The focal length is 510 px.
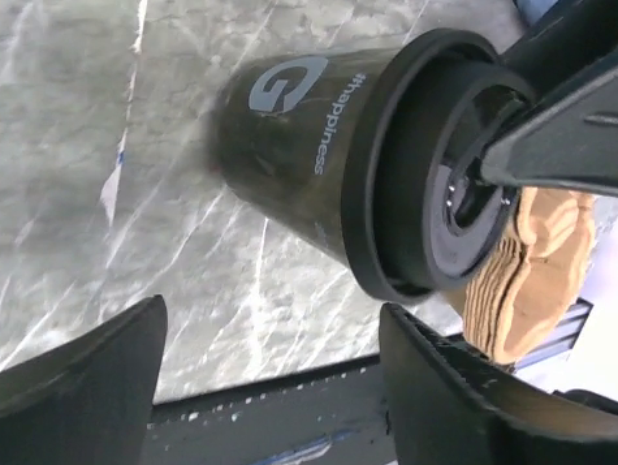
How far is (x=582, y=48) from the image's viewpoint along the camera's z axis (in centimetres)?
19.5

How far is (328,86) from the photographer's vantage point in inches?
6.46

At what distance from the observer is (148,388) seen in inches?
5.09

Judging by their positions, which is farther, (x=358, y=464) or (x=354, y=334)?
(x=358, y=464)

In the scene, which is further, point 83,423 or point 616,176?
point 616,176

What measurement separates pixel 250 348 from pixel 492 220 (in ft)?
0.55

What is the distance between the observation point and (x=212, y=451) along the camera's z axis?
0.31 m

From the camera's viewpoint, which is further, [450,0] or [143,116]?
[450,0]

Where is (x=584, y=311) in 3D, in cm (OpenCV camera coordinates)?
(36.2, 10.5, 67.4)

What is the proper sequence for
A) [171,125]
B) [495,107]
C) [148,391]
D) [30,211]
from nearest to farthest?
[148,391] → [495,107] → [30,211] → [171,125]

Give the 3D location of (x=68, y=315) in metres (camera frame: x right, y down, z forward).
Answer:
(-0.102, 0.035, 0.210)

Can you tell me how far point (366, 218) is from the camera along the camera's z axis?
0.14 metres

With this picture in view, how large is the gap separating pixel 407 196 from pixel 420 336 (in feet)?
0.14

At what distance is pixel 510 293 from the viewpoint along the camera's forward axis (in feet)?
1.05

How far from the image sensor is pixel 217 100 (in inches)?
8.48

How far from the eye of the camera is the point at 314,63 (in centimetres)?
18.2

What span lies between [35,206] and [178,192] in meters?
0.06

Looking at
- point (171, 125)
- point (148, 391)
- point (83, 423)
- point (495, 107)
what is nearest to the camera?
point (83, 423)

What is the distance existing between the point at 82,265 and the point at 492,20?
267 mm

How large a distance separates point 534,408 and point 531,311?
0.34 m

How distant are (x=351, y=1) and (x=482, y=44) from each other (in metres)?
0.10

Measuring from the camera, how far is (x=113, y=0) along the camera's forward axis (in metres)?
0.17

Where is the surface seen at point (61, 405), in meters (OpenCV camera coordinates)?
(-0.041, 0.028, 0.081)
